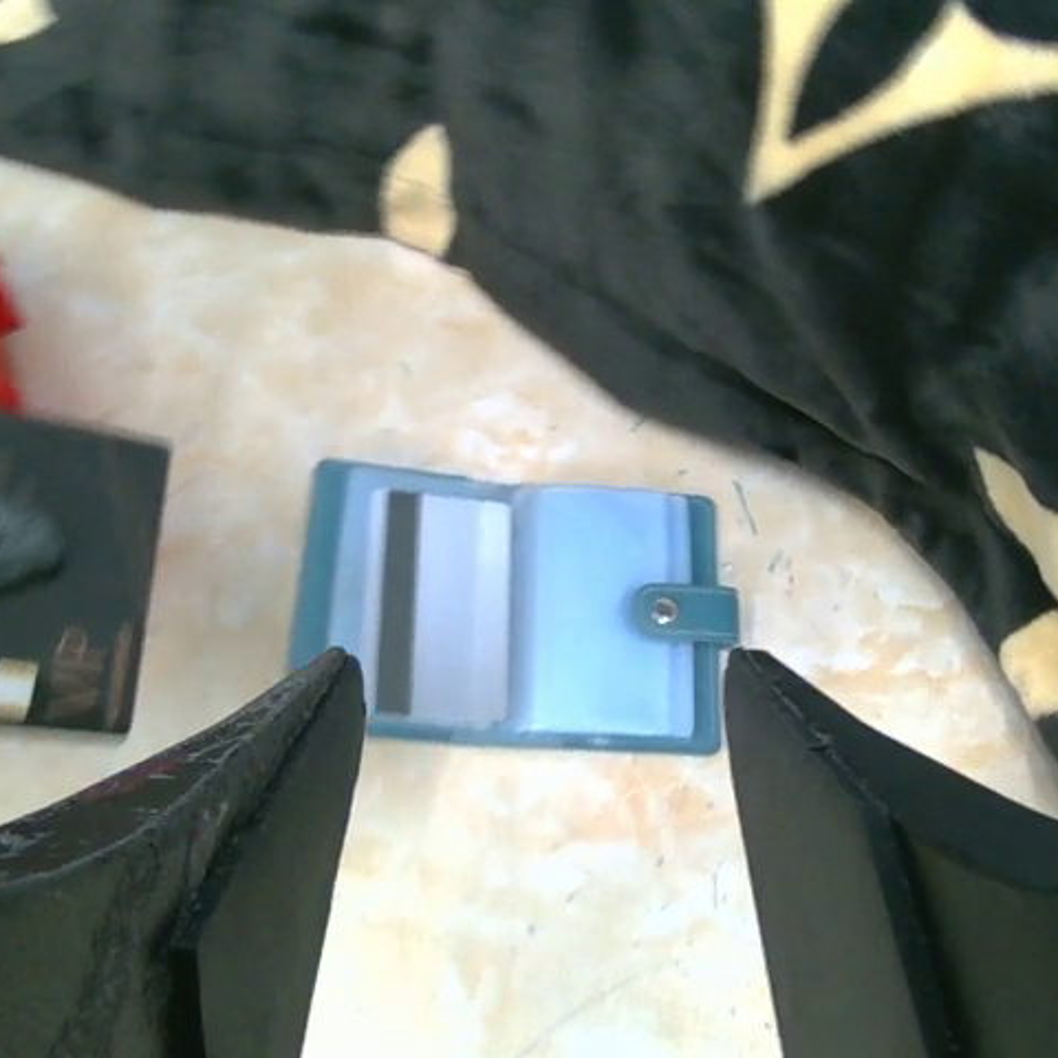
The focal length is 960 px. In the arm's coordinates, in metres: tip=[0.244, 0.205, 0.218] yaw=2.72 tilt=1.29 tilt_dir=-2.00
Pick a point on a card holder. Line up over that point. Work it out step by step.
Card holder: pixel (523, 605)
Going straight down, the gripper lands at: (524, 833)
Gap right in the picture ≈ -0.002 m
Gap up in the picture ≈ 0.081 m
Picture right, in the arm's axes = (cos(yaw), sin(yaw)) = (cos(2.72), sin(2.72)) = (-0.912, 0.409)
Picture up, in the arm's axes = (-sin(yaw), cos(yaw)) = (-0.409, -0.912)
Move = gap right · picture right + gap up · picture up = -0.002 · (-0.912, 0.409) + 0.081 · (-0.409, -0.912) = (-0.031, -0.075) m
Goal = tip + move = (0.244, 0.205) + (-0.031, -0.075) = (0.213, 0.130) m
Distance to move = √((-0.031)² + (-0.075)²) = 0.081 m
Lined up before the move (within 0.02 m)? 0.081 ≥ 0.02, so no
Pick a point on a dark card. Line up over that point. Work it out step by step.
Dark card: pixel (18, 655)
Going straight down, the gripper lands at: (524, 833)
Gap right in the picture ≈ -0.119 m
Gap up in the picture ≈ 0.021 m
Picture right, in the arm's axes = (cos(yaw), sin(yaw)) = (cos(2.72), sin(2.72)) = (-0.912, 0.409)
Picture up, in the arm's axes = (-sin(yaw), cos(yaw)) = (-0.409, -0.912)
Move = gap right · picture right + gap up · picture up = -0.119 · (-0.912, 0.409) + 0.021 · (-0.409, -0.912) = (0.100, -0.068) m
Goal = tip + move = (0.244, 0.205) + (0.100, -0.068) = (0.344, 0.137) m
Distance to move = √(0.100² + (-0.068)²) = 0.121 m
Lined up before the move (within 0.02 m)? 0.121 ≥ 0.02, so no
